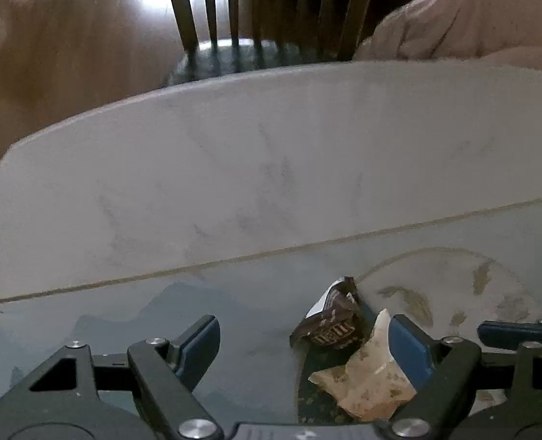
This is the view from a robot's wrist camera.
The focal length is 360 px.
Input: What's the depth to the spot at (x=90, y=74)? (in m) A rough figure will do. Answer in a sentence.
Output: I'd estimate 1.36 metres.
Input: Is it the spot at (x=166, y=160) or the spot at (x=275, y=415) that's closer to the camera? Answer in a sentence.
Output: The spot at (x=275, y=415) is the nearer one.
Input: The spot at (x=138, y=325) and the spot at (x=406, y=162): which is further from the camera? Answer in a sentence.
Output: The spot at (x=406, y=162) sits farther back.
